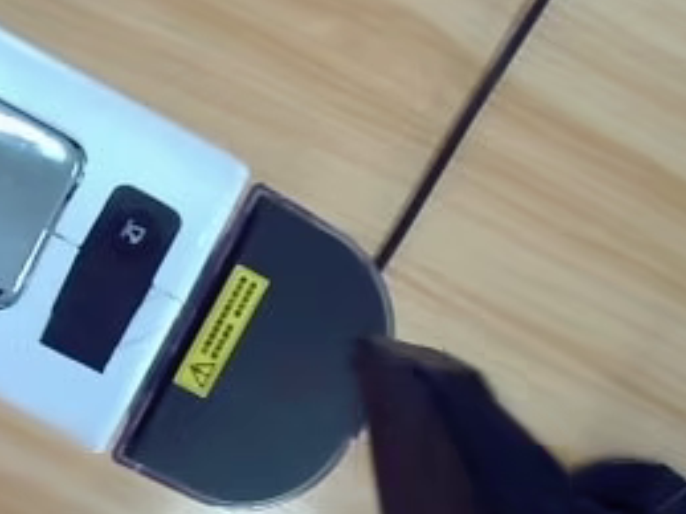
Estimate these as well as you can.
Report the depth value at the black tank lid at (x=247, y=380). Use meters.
0.260 meters
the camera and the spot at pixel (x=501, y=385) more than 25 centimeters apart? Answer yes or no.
yes
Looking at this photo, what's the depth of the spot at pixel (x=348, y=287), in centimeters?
27.1 centimeters
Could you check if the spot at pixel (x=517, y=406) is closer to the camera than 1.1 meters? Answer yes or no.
yes
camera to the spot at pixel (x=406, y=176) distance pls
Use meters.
0.459 meters
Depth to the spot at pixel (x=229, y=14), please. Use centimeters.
44.6 centimeters
